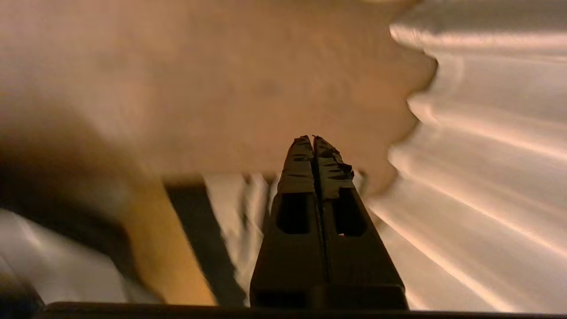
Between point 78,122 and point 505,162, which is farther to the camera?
point 505,162

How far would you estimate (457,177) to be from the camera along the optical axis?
30.68 inches

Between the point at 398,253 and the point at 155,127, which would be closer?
the point at 155,127

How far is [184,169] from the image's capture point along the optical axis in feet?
2.061

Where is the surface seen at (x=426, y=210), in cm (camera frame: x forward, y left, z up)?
(86.1, -43.1, -15.4)

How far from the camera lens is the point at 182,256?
0.691 metres

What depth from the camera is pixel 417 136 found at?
3.006 ft

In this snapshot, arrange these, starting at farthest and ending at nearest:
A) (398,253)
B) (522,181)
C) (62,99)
(398,253) > (522,181) > (62,99)

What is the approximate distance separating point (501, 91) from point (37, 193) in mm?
1026

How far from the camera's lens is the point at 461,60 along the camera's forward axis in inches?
29.66

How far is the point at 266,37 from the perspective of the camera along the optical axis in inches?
24.32

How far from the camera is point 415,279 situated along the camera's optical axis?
839mm

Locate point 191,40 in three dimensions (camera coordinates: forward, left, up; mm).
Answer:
(557, 184, 236)

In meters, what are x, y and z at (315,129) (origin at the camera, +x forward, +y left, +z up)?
(0.744, -0.080, 0.080)

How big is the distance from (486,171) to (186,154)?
29.24 inches

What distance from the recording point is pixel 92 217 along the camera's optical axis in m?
0.573

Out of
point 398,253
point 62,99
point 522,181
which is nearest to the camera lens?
point 62,99

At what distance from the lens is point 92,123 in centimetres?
52.6

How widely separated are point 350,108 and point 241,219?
414 millimetres

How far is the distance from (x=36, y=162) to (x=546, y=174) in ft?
3.381

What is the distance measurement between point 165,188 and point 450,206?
762 mm

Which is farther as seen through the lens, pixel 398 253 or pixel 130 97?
pixel 398 253

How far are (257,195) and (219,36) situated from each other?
14.90 inches
